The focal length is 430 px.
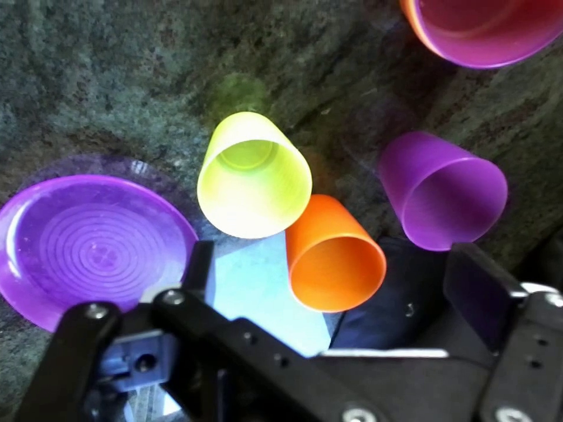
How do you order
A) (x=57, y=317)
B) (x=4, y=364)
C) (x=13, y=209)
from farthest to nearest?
1. (x=4, y=364)
2. (x=57, y=317)
3. (x=13, y=209)

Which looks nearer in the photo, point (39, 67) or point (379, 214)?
point (39, 67)

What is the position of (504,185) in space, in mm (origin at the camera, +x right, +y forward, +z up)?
(156, 316, 18)

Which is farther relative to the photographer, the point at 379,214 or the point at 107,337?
the point at 379,214

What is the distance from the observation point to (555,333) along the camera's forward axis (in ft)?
0.323

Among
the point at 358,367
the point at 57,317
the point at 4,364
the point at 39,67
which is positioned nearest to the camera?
the point at 358,367

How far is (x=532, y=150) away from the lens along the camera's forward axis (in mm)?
407

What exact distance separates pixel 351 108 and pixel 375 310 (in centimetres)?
22.9

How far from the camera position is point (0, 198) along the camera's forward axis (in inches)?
13.67

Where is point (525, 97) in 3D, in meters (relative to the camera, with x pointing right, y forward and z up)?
(0.203, 0.379, 0.095)

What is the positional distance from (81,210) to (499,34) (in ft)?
1.149

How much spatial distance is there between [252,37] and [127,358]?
0.267m

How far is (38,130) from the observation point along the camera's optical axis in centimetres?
32.4

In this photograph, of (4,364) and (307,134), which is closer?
(307,134)

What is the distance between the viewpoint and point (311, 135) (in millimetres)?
364

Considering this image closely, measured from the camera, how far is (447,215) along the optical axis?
1.173 ft

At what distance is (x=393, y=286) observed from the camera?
46.1 cm

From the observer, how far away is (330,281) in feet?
1.217

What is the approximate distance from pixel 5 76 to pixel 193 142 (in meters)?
0.144

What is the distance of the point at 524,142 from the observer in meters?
0.401

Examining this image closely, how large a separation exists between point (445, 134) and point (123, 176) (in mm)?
278

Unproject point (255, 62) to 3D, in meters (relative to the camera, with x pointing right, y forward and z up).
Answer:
(-0.020, 0.326, 0.113)

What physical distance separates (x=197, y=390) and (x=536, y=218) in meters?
0.443
